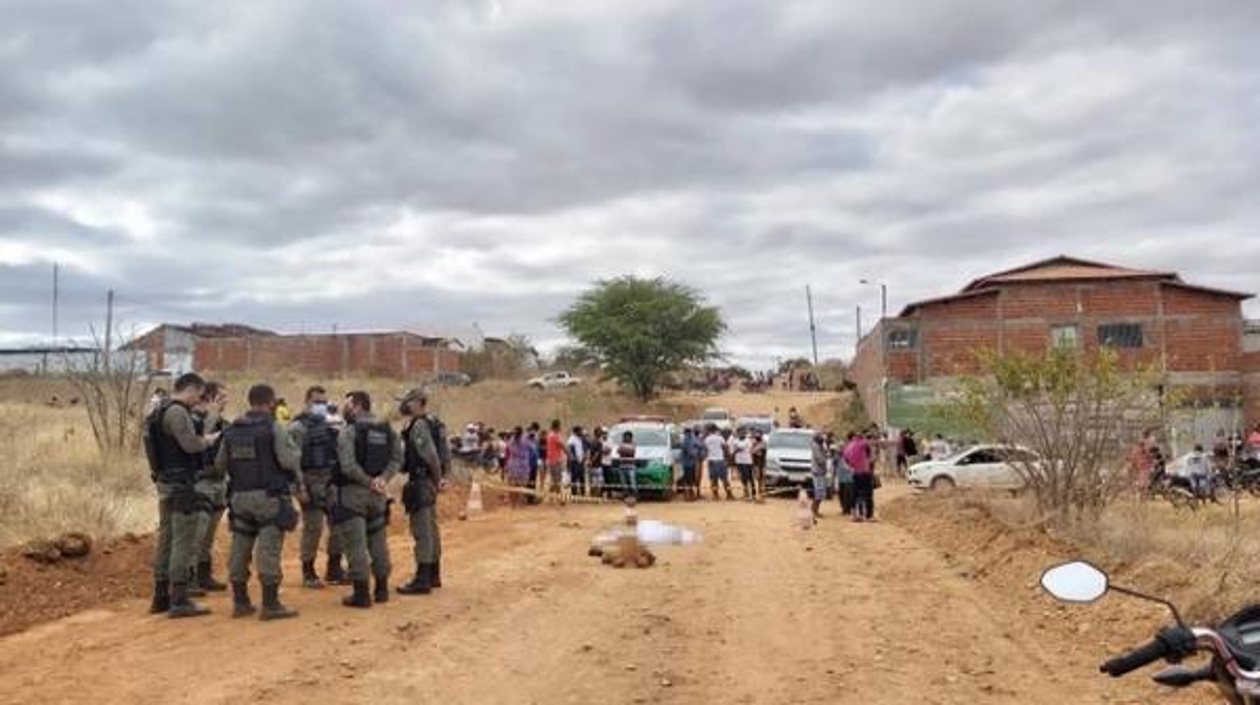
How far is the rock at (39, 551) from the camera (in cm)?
1090.6
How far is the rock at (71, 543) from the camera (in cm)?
1127.3
